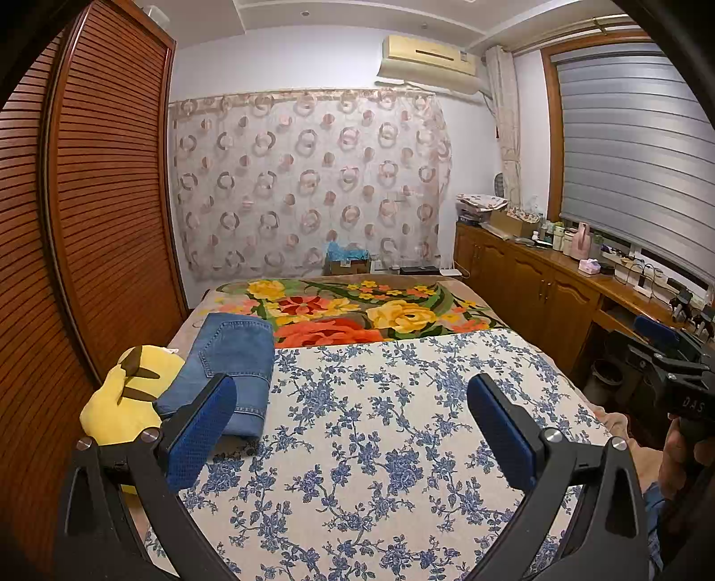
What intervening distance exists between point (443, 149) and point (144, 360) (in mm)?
2355

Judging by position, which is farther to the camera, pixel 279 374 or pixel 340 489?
pixel 279 374

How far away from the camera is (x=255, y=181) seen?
1833 mm

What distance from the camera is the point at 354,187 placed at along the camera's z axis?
6.604 ft

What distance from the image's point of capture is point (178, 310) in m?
1.104

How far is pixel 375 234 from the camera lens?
217.7 centimetres

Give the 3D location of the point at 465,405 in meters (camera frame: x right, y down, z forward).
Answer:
(0.173, 0.160, 0.372)

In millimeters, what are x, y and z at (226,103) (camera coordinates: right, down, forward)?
(-941, -1472, 1526)

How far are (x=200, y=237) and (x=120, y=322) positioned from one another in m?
1.455

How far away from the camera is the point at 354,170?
1.954m

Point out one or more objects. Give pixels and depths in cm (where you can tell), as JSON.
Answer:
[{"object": "ring-patterned curtain", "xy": [308, 179]}, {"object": "louvred wooden wardrobe", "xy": [90, 201]}, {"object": "air conditioner", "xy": [429, 58]}, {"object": "long wooden desk", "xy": [558, 286], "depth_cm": 122.1}, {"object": "yellow plush toy", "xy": [125, 397], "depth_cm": 41.2}, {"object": "flowered blanket", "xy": [358, 308], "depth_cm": 122.0}]

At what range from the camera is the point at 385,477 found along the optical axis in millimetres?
272

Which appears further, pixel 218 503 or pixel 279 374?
pixel 279 374

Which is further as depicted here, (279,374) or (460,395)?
(279,374)

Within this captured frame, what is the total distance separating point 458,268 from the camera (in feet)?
7.527

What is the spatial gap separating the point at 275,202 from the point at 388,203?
2.903 feet

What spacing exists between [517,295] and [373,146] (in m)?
1.515

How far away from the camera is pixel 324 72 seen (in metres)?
1.575
